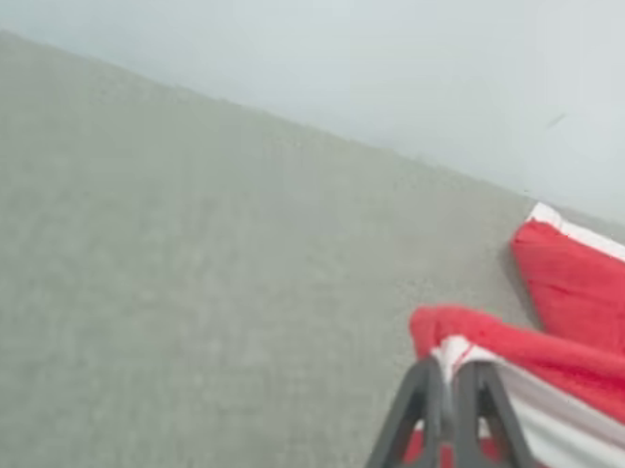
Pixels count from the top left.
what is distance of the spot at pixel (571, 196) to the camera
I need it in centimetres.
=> 58.0 centimetres.
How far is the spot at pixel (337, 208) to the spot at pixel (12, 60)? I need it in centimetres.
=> 16.2 centimetres.
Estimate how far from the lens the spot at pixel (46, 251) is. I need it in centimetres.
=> 24.1 centimetres.
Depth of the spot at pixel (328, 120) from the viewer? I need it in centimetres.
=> 56.0 centimetres.
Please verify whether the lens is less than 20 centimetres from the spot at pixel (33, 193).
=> No.
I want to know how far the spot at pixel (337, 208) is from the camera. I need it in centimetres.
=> 32.0 centimetres.
